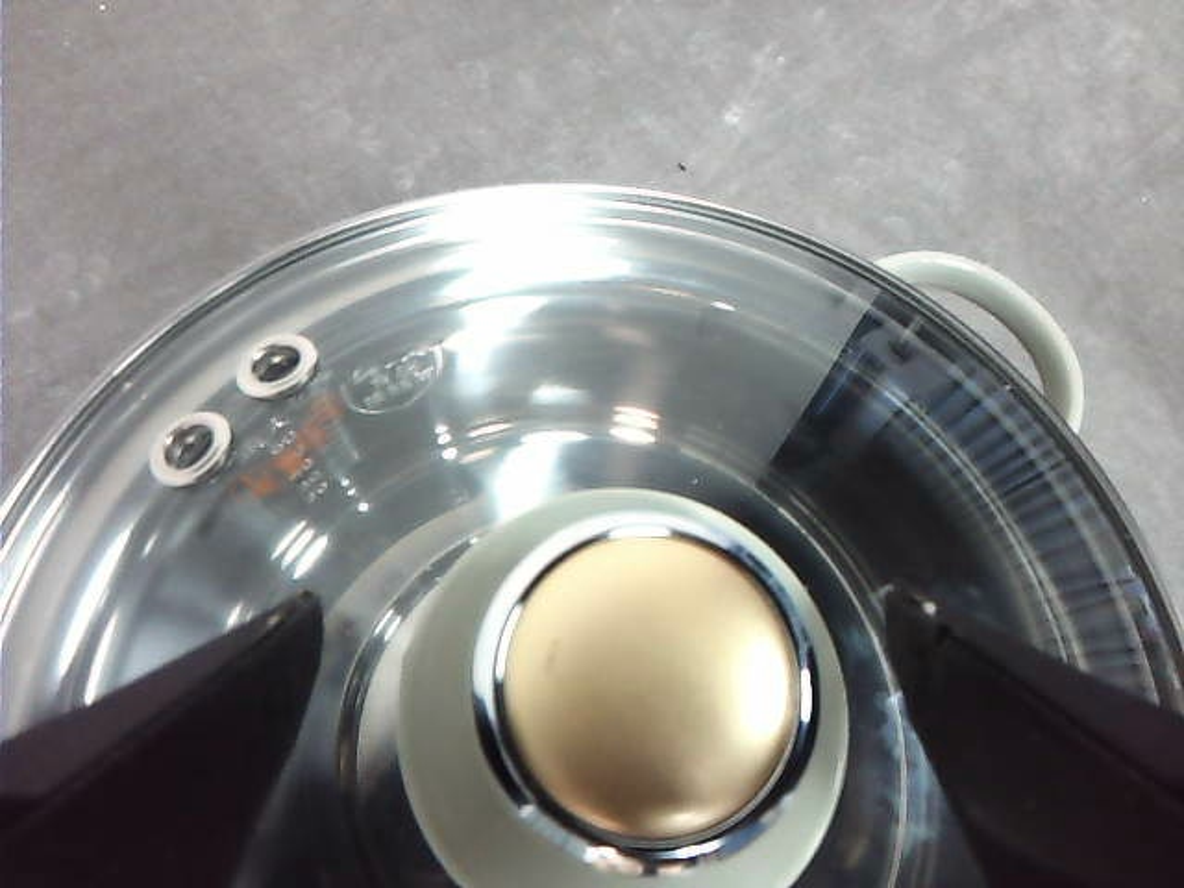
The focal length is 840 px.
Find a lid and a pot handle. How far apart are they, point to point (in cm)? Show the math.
Lid: at (457, 361), depth ≈ 20.7 cm
Pot handle: at (968, 278), depth ≈ 22.9 cm
Offset across the image ≈ 13.7 cm
Depth offset = 22.9 − 20.7 = 2.2 cm
Straight-line distance = √(offset across the image² + depth offset²) = √(13.7² + 2.2²) = 13.9 cm
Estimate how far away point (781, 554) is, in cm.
22.8
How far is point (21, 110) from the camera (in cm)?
36.8
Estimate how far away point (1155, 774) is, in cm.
7.9
